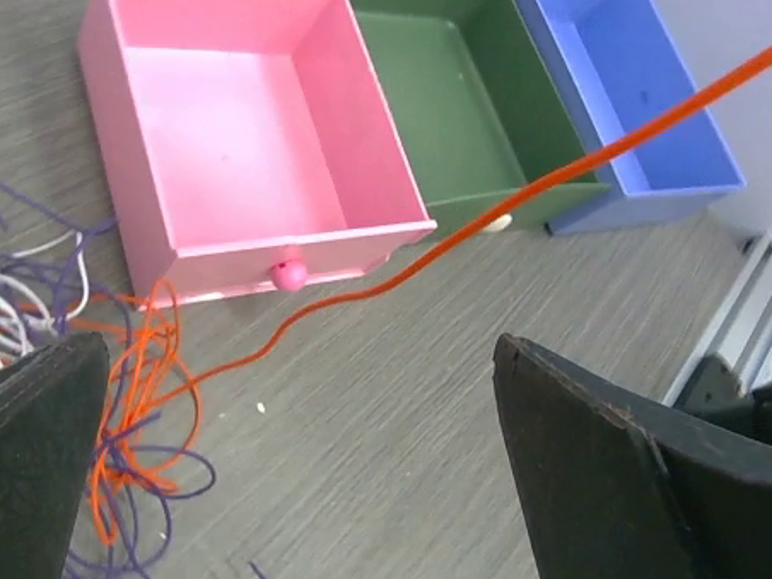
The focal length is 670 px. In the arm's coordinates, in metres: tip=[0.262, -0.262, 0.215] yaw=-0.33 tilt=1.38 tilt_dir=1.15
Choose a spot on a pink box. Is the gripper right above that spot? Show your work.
Pink box: pixel (257, 168)
Where the gripper would land: (110, 485)
Gap right in the picture ≈ 0.062 m
Gap up in the picture ≈ 0.190 m
Picture right, in the arm's axes = (cos(yaw), sin(yaw)) = (cos(-0.33), sin(-0.33)) = (0.946, -0.324)
Picture up, in the arm's axes = (-sin(yaw), cos(yaw)) = (0.324, 0.946)
Move = gap right × picture right + gap up × picture up = 0.062 × (0.946, -0.324) + 0.190 × (0.324, 0.946) = (0.120, 0.160) m
Target = tip + move = (0.262, -0.262) + (0.120, 0.160) = (0.382, -0.102) m
Length of the move = √(0.120² + 0.160²) = 0.200 m
Lined up (within 0.02 m)? 0.200 ≥ 0.02, so no
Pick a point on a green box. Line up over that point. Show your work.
Green box: pixel (485, 127)
Where the gripper would land: (110, 485)
Gap right in the picture ≈ 0.255 m
Gap up in the picture ≈ 0.293 m
Picture right, in the arm's axes = (cos(yaw), sin(yaw)) = (cos(-0.33), sin(-0.33)) = (0.946, -0.324)
Picture up, in the arm's axes = (-sin(yaw), cos(yaw)) = (0.324, 0.946)
Move = gap right × picture right + gap up × picture up = 0.255 × (0.946, -0.324) + 0.293 × (0.324, 0.946) = (0.336, 0.195) m
Target = tip + move = (0.262, -0.262) + (0.336, 0.195) = (0.598, -0.067) m
Length of the move = √(0.336² + 0.195²) = 0.388 m
Lined up already (within 0.02 m)? 0.388 ≥ 0.02, so no
